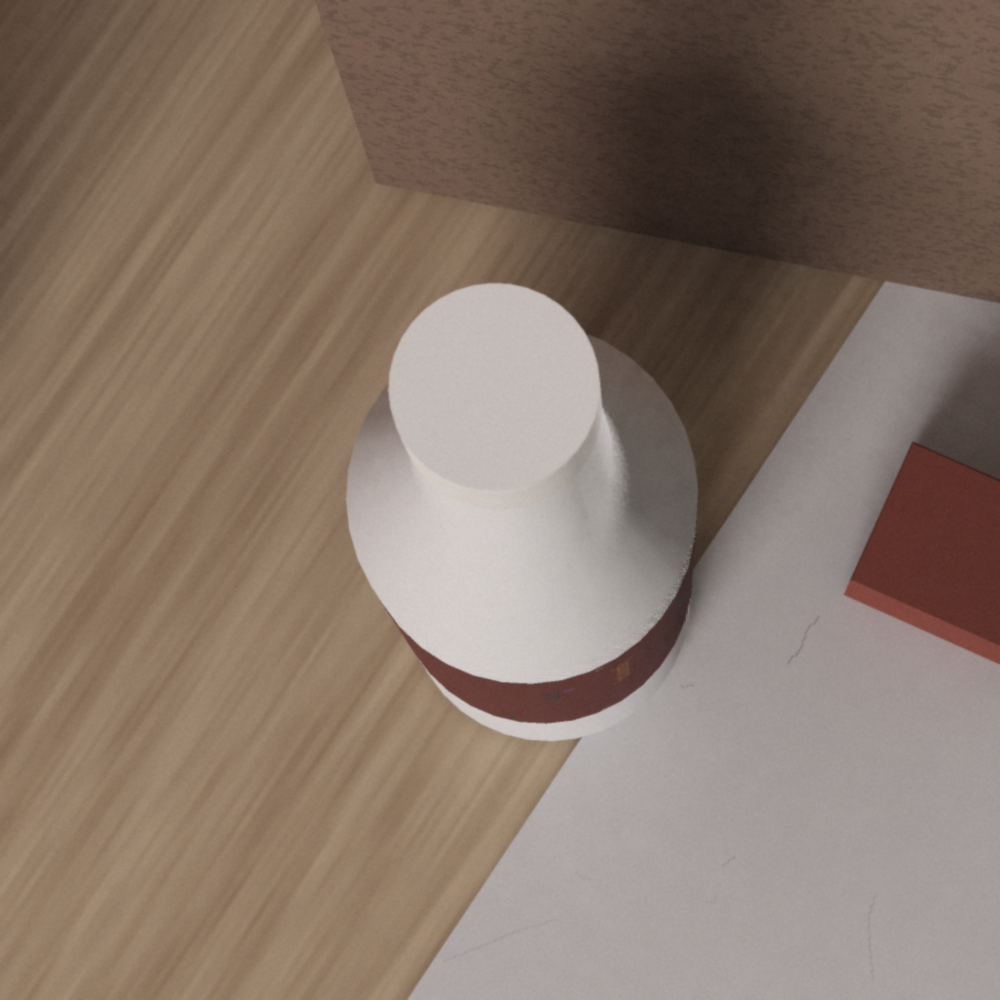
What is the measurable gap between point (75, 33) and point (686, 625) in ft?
0.62

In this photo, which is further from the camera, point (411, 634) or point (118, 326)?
point (118, 326)

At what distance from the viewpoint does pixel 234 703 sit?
684 millimetres

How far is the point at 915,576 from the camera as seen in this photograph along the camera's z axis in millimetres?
658

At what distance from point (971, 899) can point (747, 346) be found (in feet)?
0.41

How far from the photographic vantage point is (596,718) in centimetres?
64.9

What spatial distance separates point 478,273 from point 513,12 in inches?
5.66

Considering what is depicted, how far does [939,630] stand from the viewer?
668 millimetres

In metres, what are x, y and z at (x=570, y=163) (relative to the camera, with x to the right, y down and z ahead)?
(0.014, -0.068, 0.649)

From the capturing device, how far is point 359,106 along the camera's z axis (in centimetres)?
64.0

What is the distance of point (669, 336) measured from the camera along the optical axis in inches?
27.25

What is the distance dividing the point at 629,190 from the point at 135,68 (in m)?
0.12

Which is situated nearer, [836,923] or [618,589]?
[618,589]

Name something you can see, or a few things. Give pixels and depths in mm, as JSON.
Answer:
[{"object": "bottle", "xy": [526, 514], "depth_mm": 479}]

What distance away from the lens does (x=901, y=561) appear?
65.9 centimetres

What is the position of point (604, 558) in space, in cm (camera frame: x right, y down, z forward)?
(1.7, 0.9, 51.9)

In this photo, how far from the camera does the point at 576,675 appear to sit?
1.852ft

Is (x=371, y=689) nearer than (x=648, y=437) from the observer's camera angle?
No
